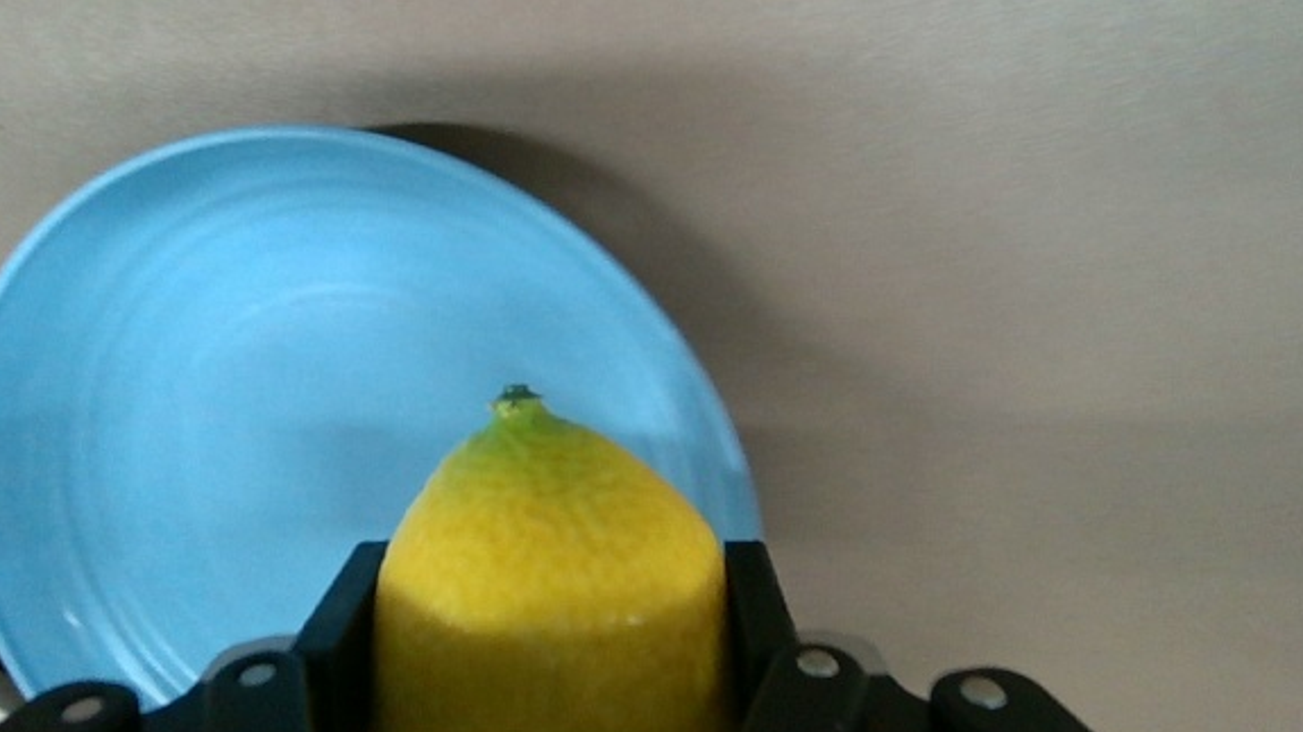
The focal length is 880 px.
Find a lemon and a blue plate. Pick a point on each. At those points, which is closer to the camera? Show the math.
Lemon: pixel (551, 585), depth ≈ 11.6 cm
Blue plate: pixel (234, 352), depth ≈ 21.8 cm
Compare the depths: 11.6 < 21.8
Answer: lemon
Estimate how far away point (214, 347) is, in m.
0.218
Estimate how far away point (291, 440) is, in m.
0.219
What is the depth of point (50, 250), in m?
0.201
